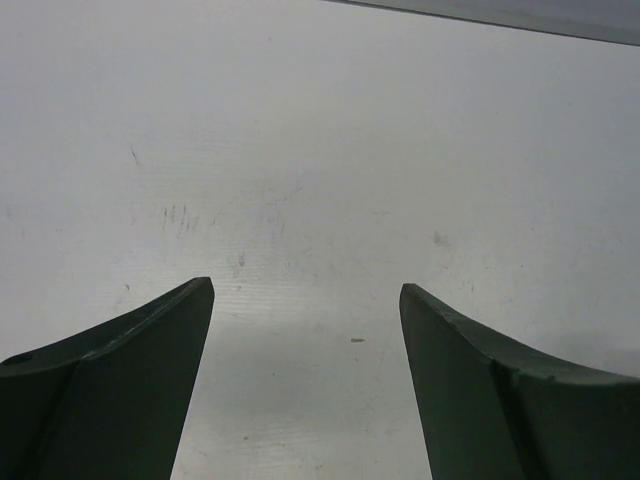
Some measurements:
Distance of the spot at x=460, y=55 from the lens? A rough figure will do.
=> 44 centimeters
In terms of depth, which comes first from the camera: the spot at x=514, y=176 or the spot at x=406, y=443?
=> the spot at x=406, y=443
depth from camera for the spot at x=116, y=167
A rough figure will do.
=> 34 centimeters
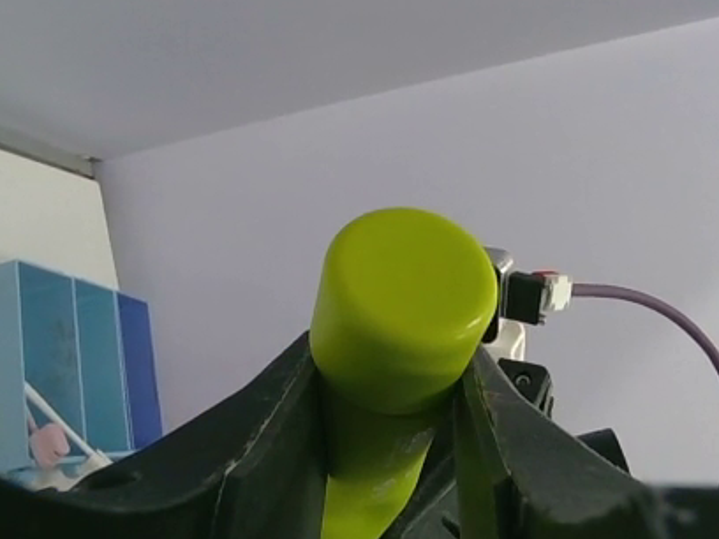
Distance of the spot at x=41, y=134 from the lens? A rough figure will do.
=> 81 centimeters
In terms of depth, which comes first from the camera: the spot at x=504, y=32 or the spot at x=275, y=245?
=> the spot at x=504, y=32
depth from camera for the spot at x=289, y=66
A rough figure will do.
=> 76 centimeters
